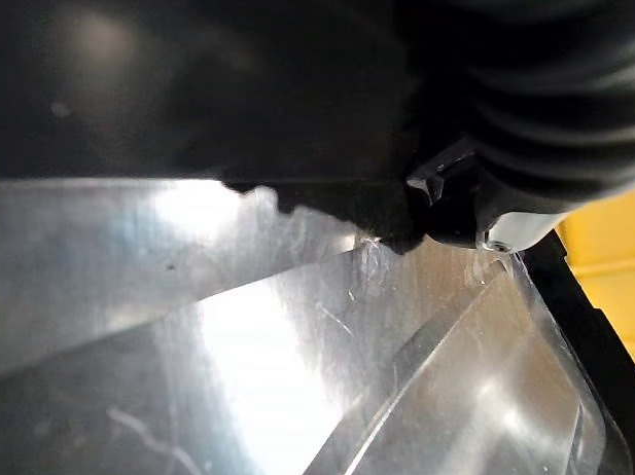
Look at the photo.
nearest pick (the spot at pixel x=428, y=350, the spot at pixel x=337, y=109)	the spot at pixel x=337, y=109
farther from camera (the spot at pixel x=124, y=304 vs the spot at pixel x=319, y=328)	the spot at pixel x=319, y=328
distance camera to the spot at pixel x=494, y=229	64 millimeters
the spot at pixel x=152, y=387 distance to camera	44 millimeters
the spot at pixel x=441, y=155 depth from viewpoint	73 millimeters
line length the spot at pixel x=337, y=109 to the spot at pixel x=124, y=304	50 millimeters
